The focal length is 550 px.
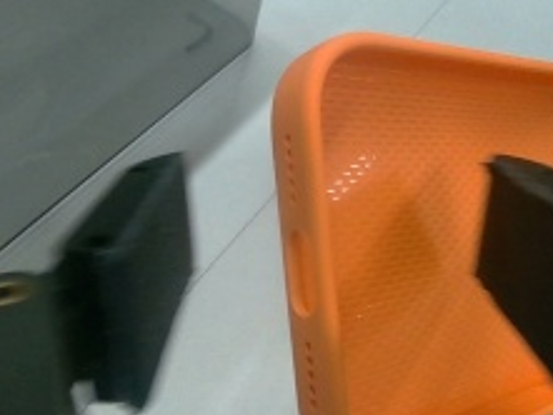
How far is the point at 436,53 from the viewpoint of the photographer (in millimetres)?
103

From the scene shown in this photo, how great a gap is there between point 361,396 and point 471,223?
45 millimetres

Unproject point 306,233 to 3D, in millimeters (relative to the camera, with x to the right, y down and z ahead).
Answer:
(5, 4, 82)

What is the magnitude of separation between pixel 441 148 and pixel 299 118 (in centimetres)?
4.1

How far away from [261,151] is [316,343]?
170 millimetres

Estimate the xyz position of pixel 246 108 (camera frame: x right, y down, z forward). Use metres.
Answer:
(-0.013, -0.045, 0.256)

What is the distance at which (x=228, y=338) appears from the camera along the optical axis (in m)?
0.19

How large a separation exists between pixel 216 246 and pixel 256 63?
107 mm

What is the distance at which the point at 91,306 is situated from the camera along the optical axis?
0.07 metres

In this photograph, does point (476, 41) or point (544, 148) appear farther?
point (476, 41)

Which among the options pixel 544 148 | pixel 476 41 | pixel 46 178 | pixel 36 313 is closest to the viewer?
pixel 36 313

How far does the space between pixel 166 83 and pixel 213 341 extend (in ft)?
0.40

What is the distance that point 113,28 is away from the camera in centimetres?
26.6

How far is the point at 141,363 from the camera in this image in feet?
0.25

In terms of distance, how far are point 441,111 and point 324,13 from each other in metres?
0.22

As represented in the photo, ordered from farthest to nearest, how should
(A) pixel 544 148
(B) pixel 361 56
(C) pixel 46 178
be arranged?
(C) pixel 46 178 → (A) pixel 544 148 → (B) pixel 361 56

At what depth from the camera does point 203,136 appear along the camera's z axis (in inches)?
9.51

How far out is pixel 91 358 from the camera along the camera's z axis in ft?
0.24

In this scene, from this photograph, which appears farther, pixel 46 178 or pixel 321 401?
pixel 46 178

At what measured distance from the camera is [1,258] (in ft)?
0.63

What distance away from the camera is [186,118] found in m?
0.24

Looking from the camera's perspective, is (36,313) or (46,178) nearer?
(36,313)

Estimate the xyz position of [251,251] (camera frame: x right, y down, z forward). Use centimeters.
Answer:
(-1.0, 1.7, 21.3)
